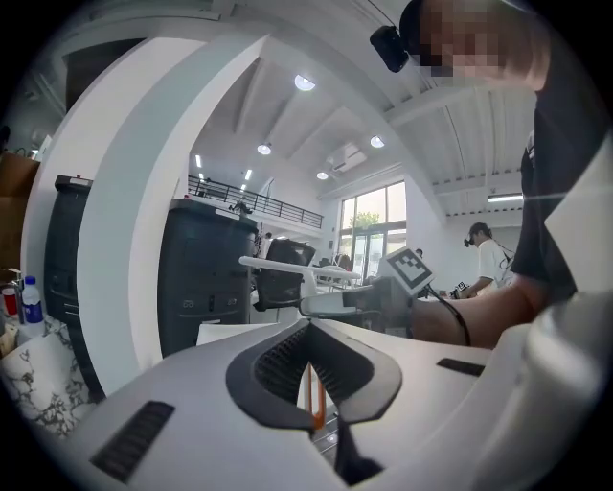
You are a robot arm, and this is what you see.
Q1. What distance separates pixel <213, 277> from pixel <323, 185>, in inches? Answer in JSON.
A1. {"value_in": 282}

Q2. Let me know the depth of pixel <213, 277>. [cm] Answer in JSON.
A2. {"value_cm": 64}

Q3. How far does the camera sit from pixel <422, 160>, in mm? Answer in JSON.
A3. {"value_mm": 1703}

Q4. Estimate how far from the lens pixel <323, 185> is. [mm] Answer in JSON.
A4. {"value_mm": 6967}

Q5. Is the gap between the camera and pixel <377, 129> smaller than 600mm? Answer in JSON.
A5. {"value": false}

